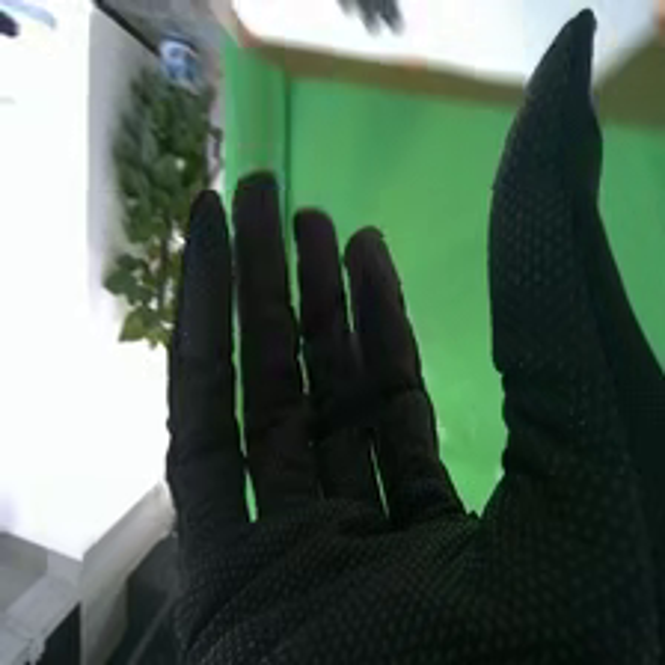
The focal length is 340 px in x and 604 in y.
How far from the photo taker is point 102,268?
2534 millimetres

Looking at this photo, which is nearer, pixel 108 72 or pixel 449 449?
pixel 449 449

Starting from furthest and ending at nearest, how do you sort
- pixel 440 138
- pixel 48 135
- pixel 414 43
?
1. pixel 48 135
2. pixel 440 138
3. pixel 414 43

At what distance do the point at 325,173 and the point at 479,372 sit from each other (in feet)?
2.169

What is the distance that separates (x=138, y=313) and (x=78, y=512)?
96.7cm

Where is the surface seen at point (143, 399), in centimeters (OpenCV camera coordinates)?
(-161.2, 32.7, 280.5)

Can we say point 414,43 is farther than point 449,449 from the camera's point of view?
No

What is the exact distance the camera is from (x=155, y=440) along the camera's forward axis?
2.913m

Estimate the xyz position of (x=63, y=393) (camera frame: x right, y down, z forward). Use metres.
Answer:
(-2.063, 0.270, 2.521)

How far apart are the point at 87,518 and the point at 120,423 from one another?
453 mm

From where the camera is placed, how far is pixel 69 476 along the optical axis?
8.400 ft

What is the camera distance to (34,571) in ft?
8.343

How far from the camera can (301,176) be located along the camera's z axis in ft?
3.973

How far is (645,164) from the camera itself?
0.984 m

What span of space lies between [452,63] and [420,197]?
0.856 meters

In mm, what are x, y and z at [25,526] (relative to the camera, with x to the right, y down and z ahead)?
(-2388, 852, 2563)

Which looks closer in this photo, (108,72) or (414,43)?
(414,43)

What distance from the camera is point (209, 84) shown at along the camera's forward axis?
268.6cm

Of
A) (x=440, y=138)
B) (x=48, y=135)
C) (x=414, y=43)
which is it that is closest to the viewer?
(x=414, y=43)

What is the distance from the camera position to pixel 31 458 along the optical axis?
99.73 inches

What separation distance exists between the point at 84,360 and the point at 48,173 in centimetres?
78.5

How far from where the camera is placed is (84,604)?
8.112 feet

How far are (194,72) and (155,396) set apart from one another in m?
1.540
